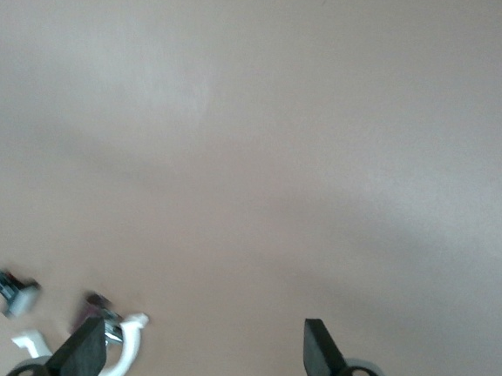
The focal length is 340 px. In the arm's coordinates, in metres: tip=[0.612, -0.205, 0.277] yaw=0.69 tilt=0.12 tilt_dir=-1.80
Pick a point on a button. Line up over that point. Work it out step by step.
Button: at (15, 291)
Going straight down, the gripper lands at: (237, 223)
Gap right in the picture: about -0.312 m
Gap up in the picture: about -0.094 m
Picture right, in the arm's axes = (cos(yaw), sin(yaw)) = (cos(0.69), sin(0.69)) = (0.771, 0.637)
Picture up, in the arm's axes = (-sin(yaw), cos(yaw)) = (-0.637, 0.771)
Move = gap right * picture right + gap up * picture up = -0.312 * (0.771, 0.637) + (-0.094) * (-0.637, 0.771) = (-0.181, -0.271) m
Target = tip + move = (0.612, -0.205) + (-0.181, -0.271) = (0.431, -0.476) m
Length of the move = sqrt((-0.181)^2 + (-0.271)^2) = 0.326 m
Already lined up (within 0.02 m)? 0.326 >= 0.02, so no
